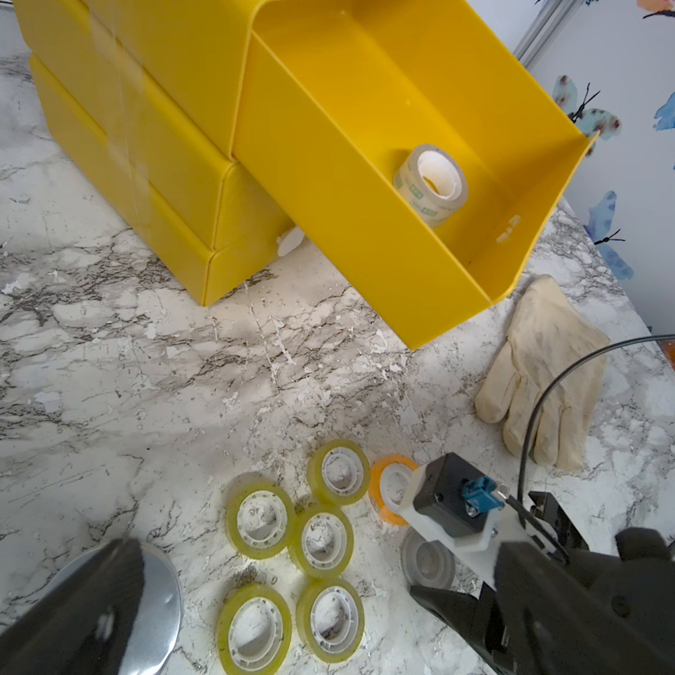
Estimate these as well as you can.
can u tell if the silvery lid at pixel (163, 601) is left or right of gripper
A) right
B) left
B) left
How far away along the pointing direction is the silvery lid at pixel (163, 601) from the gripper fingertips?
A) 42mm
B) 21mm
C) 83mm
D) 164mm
A) 42mm
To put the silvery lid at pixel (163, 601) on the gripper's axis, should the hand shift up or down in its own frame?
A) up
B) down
B) down
